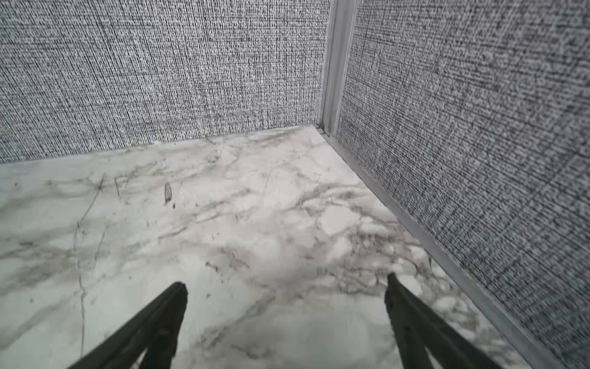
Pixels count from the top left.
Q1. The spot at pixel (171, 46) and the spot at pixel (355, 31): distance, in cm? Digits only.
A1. 32.6

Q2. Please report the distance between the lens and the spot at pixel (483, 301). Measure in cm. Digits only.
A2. 24.0

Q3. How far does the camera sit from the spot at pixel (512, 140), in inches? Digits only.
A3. 8.4

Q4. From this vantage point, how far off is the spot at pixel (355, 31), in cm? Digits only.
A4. 38.7

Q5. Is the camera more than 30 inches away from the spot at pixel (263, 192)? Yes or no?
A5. no

